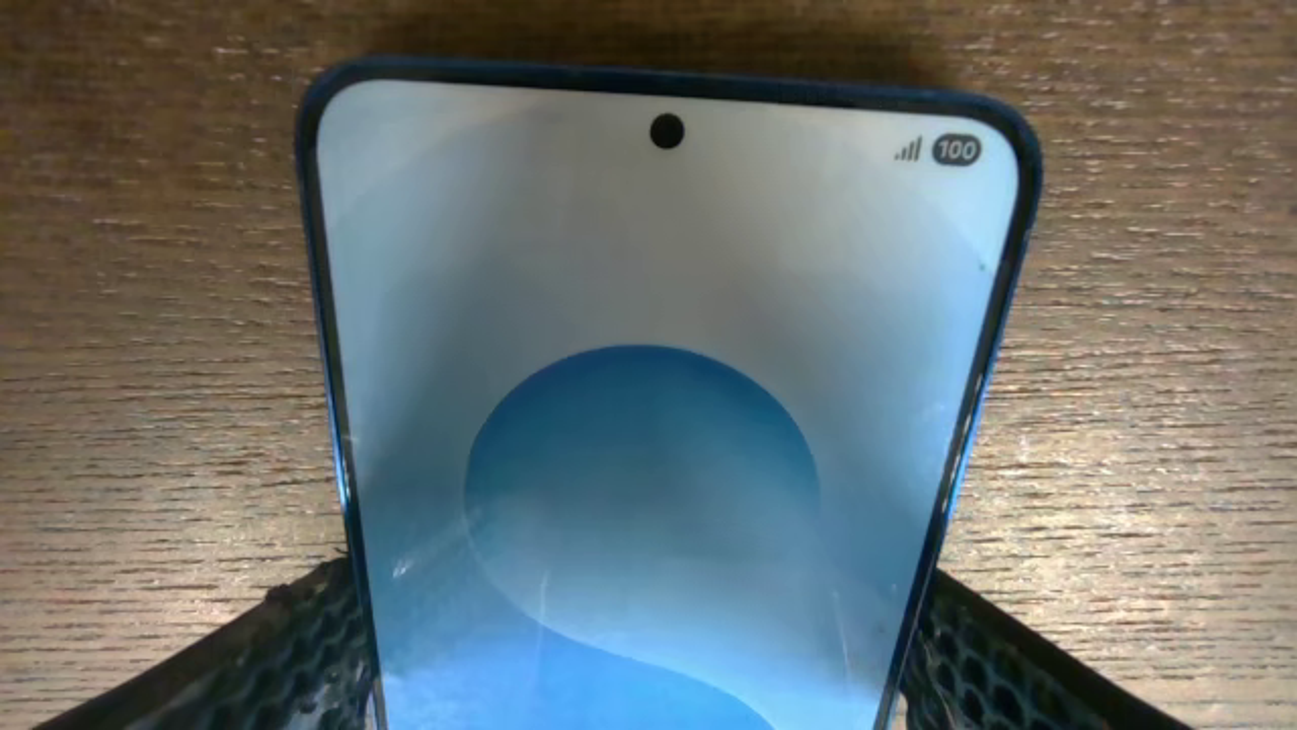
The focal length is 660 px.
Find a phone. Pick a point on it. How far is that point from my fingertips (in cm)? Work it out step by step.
Where the fingertips would meet: at (643, 599), depth ≈ 9.5 cm
Phone: at (663, 272), depth ≈ 6.8 cm
Forward = object depth − fingertip depth = 6.8 − 9.5 = -2.7 cm
Right of the fingertips ≈ 0.2 cm
Down from the fingertips ≈ -4.3 cm
Total distance = √(forward² + right² + down²) = √((-2.7)² + 0.2² + (-4.3)²) = 5.1 cm
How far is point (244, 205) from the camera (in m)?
0.08
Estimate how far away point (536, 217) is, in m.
0.07
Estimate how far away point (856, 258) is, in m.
0.07
